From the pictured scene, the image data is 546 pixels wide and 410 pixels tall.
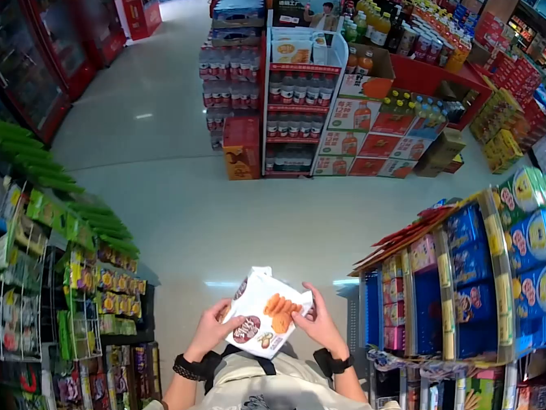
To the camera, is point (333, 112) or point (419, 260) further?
point (333, 112)

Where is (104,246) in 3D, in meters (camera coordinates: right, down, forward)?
(-0.647, 0.144, 0.792)

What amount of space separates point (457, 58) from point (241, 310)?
1779 mm

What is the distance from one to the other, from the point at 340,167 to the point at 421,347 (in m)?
1.379

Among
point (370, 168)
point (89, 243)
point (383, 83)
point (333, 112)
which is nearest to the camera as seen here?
point (89, 243)

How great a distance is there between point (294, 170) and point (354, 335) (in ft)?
3.882

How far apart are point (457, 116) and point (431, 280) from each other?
1.625 metres

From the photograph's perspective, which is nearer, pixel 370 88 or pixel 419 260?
pixel 419 260

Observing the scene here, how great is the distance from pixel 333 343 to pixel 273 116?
119.3cm

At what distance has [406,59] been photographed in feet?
3.831

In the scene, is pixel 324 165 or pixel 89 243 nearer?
pixel 89 243

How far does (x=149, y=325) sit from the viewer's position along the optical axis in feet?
4.256

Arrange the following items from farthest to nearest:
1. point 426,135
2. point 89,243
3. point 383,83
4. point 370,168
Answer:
point 370,168 → point 426,135 → point 383,83 → point 89,243

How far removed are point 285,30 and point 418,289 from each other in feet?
3.956

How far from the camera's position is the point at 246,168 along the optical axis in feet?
5.653

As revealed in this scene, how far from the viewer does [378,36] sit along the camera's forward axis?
1.065m

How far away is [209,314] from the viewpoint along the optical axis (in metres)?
0.459

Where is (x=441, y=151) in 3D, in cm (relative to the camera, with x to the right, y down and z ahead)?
(137.0, -46.3, 168.4)

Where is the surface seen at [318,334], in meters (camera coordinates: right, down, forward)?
(0.090, 0.258, 0.447)

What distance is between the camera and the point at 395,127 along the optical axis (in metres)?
1.417

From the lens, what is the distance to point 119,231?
79.3 centimetres

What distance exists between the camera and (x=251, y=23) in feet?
3.436

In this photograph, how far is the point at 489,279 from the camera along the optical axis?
39.4cm
